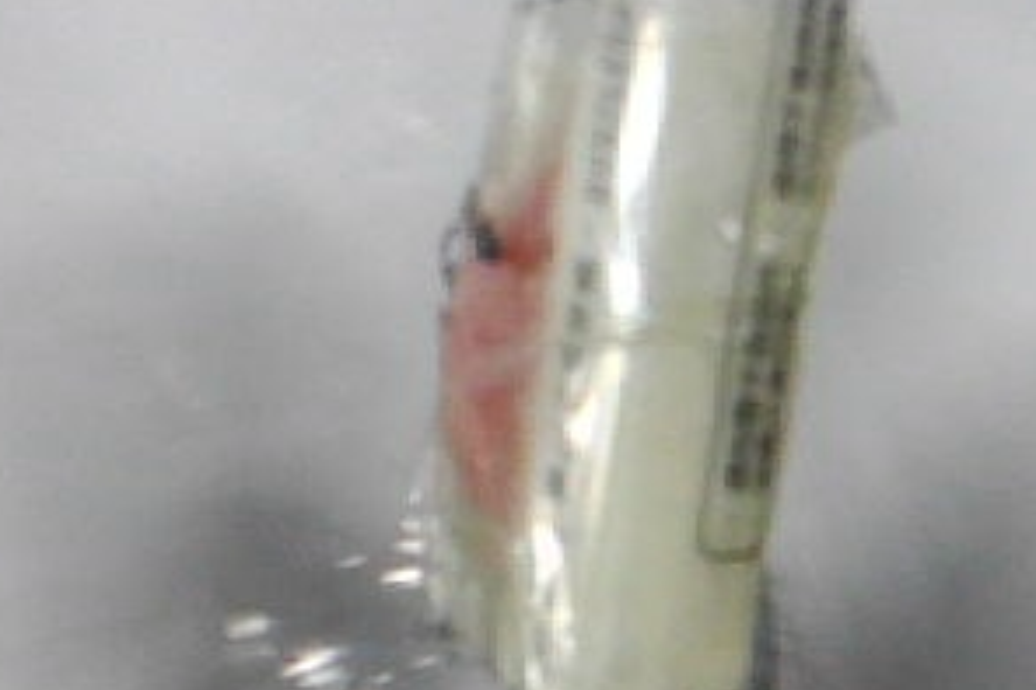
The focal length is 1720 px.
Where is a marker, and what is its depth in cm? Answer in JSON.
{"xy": [670, 131], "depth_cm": 9.5}
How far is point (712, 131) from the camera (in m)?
0.095
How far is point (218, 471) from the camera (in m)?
0.147
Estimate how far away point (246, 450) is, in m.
0.149
